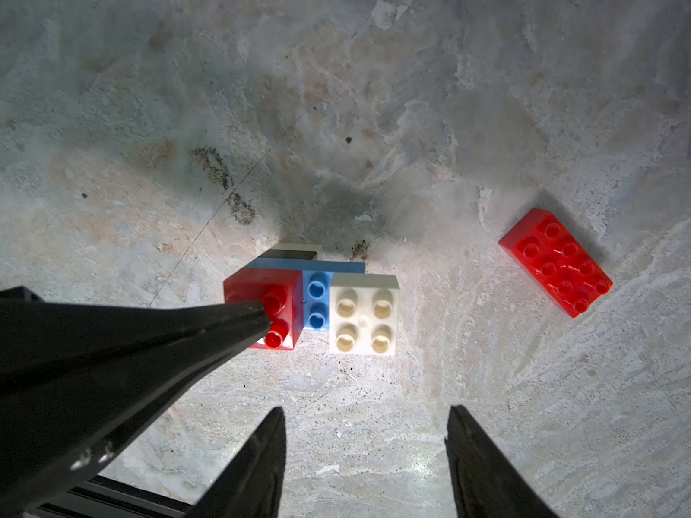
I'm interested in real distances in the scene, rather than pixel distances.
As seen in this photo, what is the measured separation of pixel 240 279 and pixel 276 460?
0.239ft

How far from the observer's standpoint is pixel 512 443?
229 mm

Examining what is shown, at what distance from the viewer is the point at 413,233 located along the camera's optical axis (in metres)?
0.197

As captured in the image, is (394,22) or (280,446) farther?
(394,22)

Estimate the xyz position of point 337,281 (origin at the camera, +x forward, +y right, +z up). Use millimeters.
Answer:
(137, -3, -10)

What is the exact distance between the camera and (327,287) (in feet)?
0.476

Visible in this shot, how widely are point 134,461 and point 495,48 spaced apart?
403mm

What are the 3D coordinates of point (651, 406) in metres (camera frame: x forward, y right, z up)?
(0.210, 0.235, -0.106)

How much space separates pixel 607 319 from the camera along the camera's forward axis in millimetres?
198

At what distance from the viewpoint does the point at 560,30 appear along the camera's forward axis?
16.4cm

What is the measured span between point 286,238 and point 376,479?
20.7 cm

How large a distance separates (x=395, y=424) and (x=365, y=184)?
17.9cm

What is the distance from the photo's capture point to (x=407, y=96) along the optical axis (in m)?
0.179

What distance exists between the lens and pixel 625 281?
19.1cm

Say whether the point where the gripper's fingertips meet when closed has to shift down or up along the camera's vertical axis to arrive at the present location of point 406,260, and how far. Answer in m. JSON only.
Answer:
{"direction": "up", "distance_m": 0.049}

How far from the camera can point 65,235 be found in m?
0.217

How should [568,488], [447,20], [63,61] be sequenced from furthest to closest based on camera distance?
[568,488], [63,61], [447,20]

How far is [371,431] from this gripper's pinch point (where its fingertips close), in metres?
0.167

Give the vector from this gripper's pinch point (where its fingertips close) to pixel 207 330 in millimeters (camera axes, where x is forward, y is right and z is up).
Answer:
(15, -57, 25)

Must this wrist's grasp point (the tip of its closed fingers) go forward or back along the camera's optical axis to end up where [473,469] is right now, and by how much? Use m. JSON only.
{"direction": "back", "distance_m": 0.021}

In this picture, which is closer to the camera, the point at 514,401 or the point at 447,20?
the point at 447,20

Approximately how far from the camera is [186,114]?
0.190m

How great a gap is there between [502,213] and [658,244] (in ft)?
0.354

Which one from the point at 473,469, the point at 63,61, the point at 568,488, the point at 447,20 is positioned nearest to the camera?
the point at 473,469

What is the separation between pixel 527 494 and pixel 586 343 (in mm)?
199

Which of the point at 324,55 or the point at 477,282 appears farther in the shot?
the point at 477,282

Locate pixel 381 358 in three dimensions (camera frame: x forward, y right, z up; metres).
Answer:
(0.223, 0.028, -0.071)
